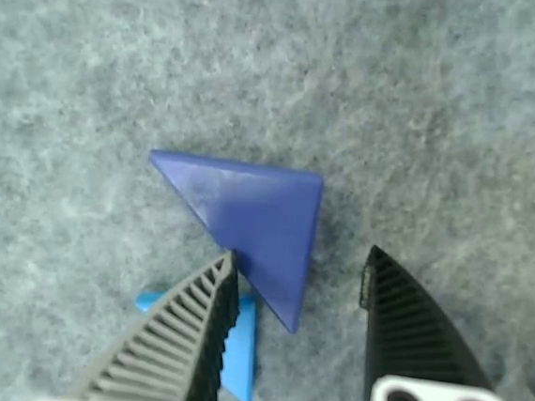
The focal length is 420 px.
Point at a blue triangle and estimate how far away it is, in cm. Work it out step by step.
Position in the image: (258, 209)
Edge pixels: (219, 244), (308, 171)
Size in the image = √((308 - 219)² + (244 - 171)²) = 115 px
Real size ≈ 2.9 cm
Depth = focal length × real size / size in the image = 420 × 2.9 / 115 = 10.6 cm
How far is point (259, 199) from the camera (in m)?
0.106
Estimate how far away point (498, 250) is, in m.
0.118
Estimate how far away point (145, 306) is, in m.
0.111
